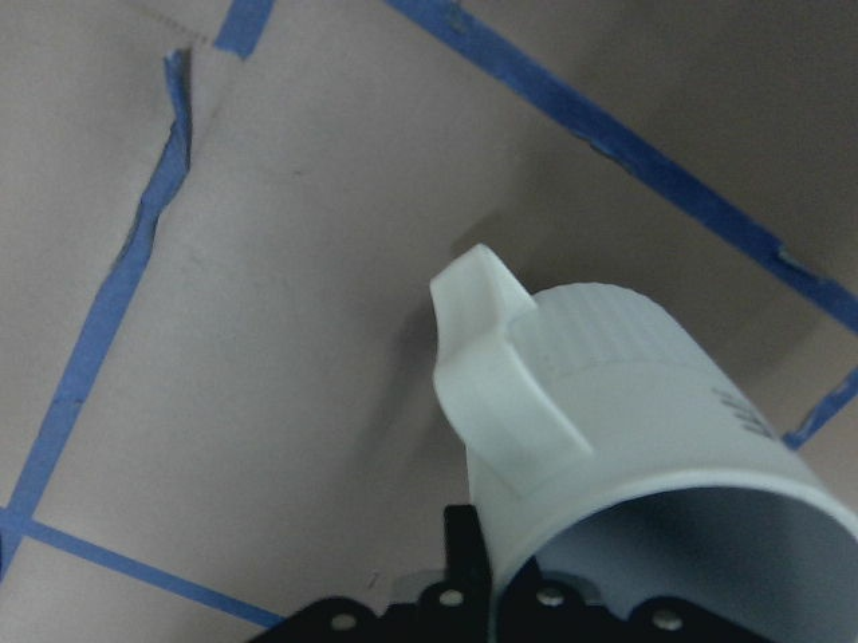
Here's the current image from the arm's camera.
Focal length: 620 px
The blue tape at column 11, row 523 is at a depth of 9.7 inches.
